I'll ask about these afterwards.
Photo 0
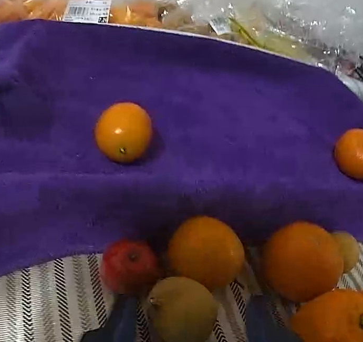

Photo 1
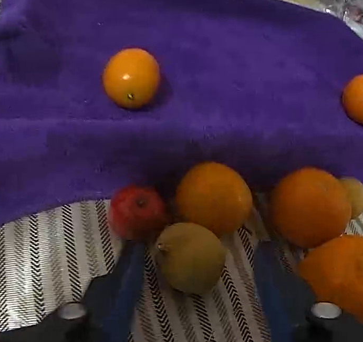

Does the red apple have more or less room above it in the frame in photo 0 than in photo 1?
More
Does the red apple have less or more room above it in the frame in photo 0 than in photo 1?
More
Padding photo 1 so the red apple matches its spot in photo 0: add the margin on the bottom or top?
Top
